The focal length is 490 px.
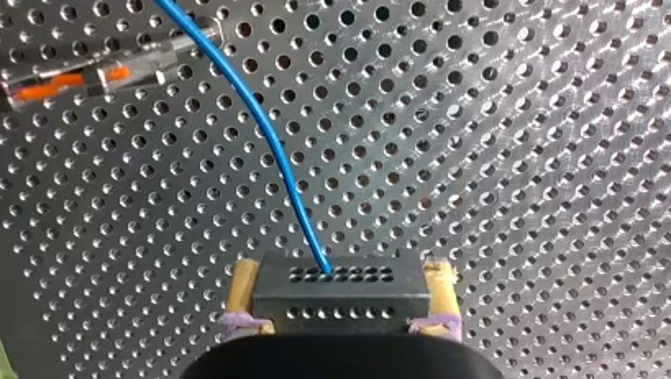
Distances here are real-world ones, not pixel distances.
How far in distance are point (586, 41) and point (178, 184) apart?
0.866ft

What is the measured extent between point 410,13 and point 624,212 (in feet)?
0.62

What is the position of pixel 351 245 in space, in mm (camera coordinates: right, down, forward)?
(11, 39, 342)

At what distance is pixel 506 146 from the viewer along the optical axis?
0.31 metres

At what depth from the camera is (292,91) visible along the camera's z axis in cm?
30.5

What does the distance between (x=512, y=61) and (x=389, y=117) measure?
78 millimetres

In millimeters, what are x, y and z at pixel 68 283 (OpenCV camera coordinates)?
(-197, 69, 365)

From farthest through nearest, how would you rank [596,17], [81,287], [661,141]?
1. [81,287]
2. [661,141]
3. [596,17]

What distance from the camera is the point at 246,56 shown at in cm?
29.6

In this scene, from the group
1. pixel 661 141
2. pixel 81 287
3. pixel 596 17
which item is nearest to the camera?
pixel 596 17

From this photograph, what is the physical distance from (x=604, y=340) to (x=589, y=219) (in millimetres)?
105

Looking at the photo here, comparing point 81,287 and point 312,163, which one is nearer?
point 312,163

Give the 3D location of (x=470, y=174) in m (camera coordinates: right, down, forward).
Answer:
(0.087, -0.009, 0.319)

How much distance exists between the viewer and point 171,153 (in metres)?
0.32

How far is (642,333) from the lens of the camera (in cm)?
36.1

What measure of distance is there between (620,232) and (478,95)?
13.9cm

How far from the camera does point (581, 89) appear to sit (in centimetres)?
29.6

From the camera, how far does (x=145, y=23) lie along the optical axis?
0.29 meters

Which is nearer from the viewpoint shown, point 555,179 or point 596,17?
point 596,17

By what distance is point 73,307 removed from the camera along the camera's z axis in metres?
0.37

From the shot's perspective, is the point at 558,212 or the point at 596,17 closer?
the point at 596,17

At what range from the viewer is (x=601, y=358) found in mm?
372

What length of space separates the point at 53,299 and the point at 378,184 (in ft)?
0.85
